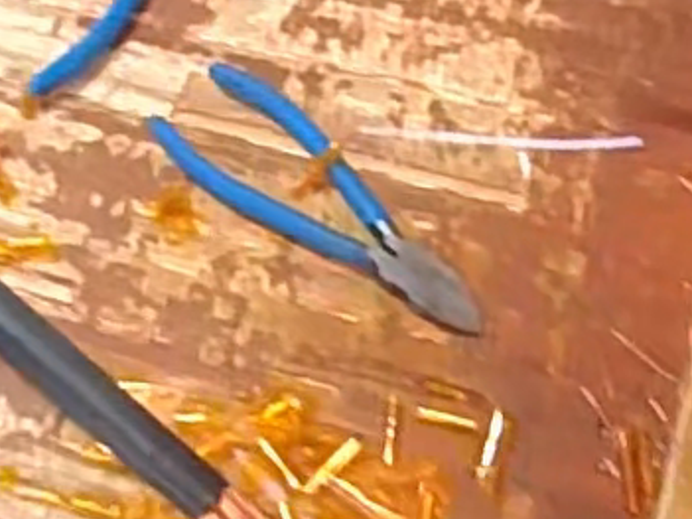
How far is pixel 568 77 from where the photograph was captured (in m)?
0.470

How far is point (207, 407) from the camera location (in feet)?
1.315

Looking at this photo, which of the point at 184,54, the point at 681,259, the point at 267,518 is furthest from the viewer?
the point at 184,54

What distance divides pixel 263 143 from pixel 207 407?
0.381ft

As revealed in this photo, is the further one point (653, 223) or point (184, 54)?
point (184, 54)

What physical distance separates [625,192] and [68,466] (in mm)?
230

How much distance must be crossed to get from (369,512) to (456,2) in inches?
9.02

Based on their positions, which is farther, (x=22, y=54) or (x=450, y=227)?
(x=22, y=54)

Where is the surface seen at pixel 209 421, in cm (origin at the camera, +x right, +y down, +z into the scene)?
(-4.7, 5.6, 39.8)

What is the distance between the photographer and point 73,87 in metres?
0.477

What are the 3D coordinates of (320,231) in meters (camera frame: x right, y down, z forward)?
(-0.010, -0.010, 0.435)

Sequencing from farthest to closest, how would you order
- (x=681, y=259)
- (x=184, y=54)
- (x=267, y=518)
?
(x=184, y=54) > (x=681, y=259) > (x=267, y=518)

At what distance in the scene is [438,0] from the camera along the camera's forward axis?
1.629 ft

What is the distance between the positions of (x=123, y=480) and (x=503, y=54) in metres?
0.231

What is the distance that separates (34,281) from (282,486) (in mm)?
125

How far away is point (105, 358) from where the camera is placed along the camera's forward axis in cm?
41.1

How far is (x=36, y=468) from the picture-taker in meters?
0.395

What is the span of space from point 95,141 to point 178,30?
6.4cm

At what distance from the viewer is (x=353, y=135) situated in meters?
0.460

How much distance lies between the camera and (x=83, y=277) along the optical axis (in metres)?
0.432

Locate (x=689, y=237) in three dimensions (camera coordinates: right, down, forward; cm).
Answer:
(12.9, -0.8, 42.9)

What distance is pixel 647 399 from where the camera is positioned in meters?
0.397

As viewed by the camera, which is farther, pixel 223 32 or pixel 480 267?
pixel 223 32
